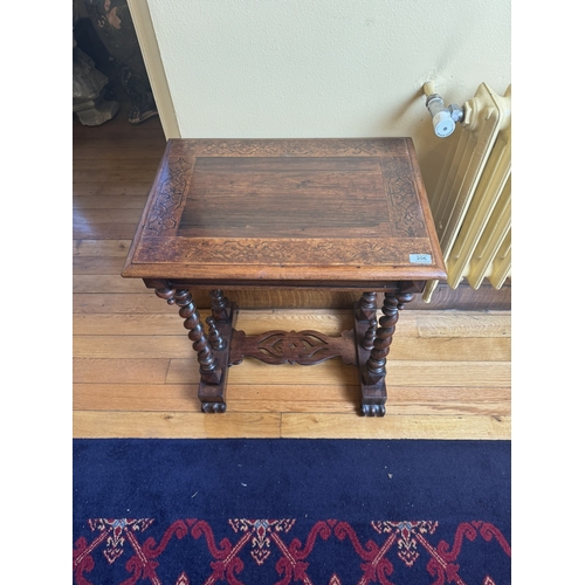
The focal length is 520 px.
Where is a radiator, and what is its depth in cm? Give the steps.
Location: (476, 195)
Edge pixels: (469, 282), (486, 85)
Apparent span = sqrt((486 - 469)^2 + (282 - 85)^2) = 198 px
Real span: about 41.6 cm
Depth = focal length * real span / apparent span = 520 * 41.6 / 198 = 109.3 cm
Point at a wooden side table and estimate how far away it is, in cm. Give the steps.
Location: (288, 246)
Edge pixels: (133, 243), (440, 250)
Apparent span = sqrt((440 - 133)^2 + (250 - 243)^2) = 307 px
Real span: about 58.3 cm
Depth = focal length * real span / apparent span = 520 * 58.3 / 307 = 98.7 cm
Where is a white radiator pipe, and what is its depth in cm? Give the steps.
Location: (441, 111)
Edge pixels: (426, 82), (452, 132)
Apparent span = sqrt((452 - 426)^2 + (132 - 82)^2) = 56 px
Real span: about 10.7 cm
Depth = focal length * real span / apparent span = 520 * 10.7 / 56 = 99.4 cm
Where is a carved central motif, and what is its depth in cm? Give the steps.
Location: (293, 346)
Edge pixels: (232, 346), (353, 348)
Apparent span = sqrt((353 - 232)^2 + (348 - 346)^2) = 121 px
Real span: about 30.4 cm
Depth = focal length * real span / apparent span = 520 * 30.4 / 121 = 130.6 cm
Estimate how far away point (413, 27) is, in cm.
99.7
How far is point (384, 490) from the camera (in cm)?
113.9
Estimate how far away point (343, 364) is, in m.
1.33
